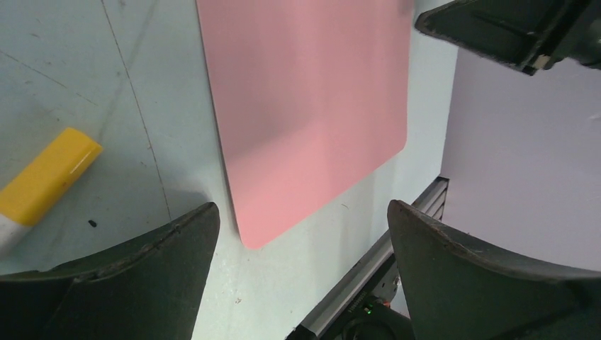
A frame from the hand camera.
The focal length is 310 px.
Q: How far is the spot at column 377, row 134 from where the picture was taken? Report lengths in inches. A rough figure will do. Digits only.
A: 11
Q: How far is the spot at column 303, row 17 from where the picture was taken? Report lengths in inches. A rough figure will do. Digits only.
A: 7
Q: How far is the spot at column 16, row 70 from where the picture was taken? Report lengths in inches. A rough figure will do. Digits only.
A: 3
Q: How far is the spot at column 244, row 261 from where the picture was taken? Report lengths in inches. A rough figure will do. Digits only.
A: 7
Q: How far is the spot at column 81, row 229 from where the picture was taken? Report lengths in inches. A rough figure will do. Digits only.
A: 4
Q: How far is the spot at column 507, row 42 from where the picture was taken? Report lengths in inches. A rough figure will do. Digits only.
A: 9
